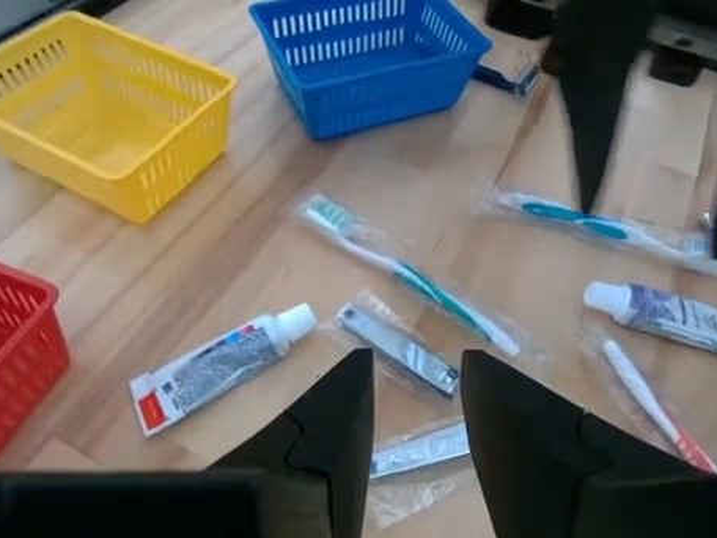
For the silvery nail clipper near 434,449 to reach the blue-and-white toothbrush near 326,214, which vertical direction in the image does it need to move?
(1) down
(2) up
(2) up
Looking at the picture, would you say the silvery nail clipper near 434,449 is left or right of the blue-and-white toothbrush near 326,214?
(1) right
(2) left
(1) right
